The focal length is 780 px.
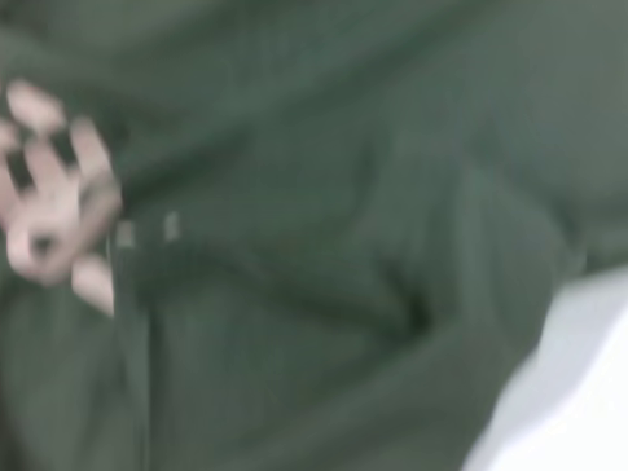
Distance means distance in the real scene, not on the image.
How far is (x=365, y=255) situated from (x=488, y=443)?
8.5cm

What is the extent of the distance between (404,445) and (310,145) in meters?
0.131

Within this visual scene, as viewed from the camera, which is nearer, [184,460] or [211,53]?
[184,460]

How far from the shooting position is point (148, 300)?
0.311 m

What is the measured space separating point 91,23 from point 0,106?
5.9 cm

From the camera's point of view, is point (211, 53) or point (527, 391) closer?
point (527, 391)

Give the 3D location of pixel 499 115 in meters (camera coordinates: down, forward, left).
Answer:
(-0.052, 0.340, -0.080)

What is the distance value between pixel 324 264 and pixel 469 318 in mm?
61

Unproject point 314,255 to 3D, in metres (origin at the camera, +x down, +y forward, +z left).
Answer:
(0.008, 0.320, 0.000)

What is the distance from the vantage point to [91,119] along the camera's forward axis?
35.3cm

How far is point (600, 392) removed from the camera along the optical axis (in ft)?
0.962

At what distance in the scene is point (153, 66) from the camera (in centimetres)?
36.3

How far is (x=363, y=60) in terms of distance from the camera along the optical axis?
0.352 meters

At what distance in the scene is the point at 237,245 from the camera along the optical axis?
0.324 m

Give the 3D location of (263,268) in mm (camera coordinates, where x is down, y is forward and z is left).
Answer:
(13, 318, 21)

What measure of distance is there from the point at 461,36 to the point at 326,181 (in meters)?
0.094

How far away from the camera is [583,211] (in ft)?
1.052

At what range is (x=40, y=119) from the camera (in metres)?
0.354

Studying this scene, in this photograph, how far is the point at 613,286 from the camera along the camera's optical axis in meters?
0.309

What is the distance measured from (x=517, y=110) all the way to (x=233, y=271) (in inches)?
5.52
